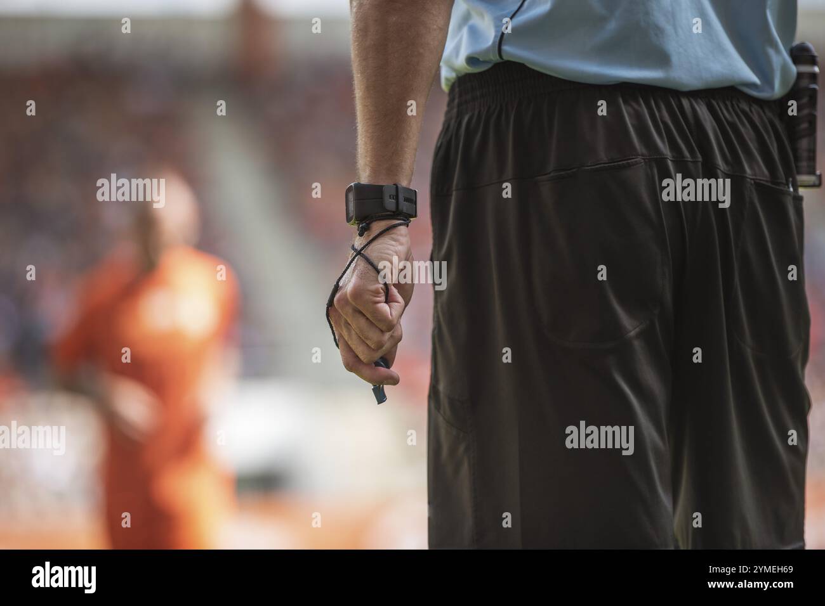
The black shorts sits 4.1 feet from the camera.
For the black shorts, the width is 1.3 feet.
